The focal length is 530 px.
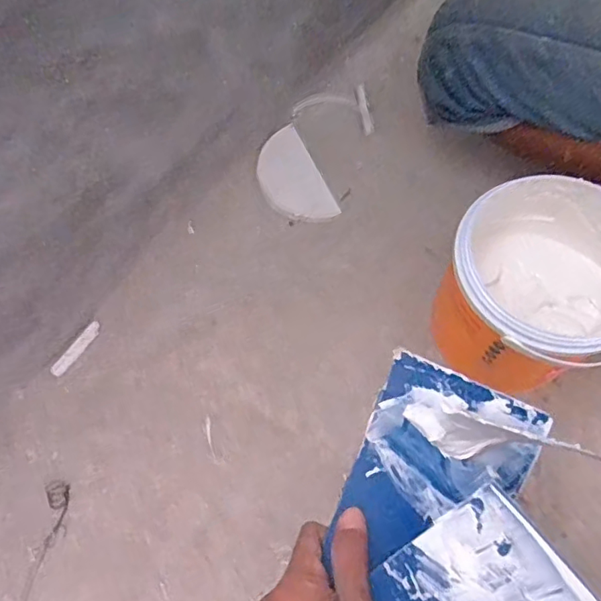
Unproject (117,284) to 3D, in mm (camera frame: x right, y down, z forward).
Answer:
(-199, -18, 576)

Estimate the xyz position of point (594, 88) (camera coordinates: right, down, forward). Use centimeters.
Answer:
(23.9, -17.2, 43.0)

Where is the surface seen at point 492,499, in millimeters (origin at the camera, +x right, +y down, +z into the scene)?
(96, 99, 265)

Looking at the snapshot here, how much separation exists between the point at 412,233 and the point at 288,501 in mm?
317

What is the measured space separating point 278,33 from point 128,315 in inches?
13.53

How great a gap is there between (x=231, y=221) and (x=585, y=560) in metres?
0.489

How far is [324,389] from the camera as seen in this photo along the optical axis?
21.42 inches

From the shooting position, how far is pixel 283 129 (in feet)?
2.159

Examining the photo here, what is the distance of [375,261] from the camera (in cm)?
60.4

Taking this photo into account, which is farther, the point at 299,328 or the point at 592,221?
the point at 299,328

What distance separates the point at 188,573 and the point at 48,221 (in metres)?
0.337

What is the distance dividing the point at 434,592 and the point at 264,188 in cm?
47.7

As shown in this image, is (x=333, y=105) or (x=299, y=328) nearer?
(x=299, y=328)

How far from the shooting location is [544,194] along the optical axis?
1.566 ft

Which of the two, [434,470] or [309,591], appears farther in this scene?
[434,470]

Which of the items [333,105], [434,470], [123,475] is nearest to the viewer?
[434,470]

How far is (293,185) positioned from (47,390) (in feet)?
1.163

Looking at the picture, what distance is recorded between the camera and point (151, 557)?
491 mm

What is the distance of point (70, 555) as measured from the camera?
0.495 m

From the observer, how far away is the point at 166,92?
48.1cm

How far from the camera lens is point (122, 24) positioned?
407 millimetres

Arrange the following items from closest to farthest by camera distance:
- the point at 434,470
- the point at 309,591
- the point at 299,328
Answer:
1. the point at 309,591
2. the point at 434,470
3. the point at 299,328

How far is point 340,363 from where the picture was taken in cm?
55.5
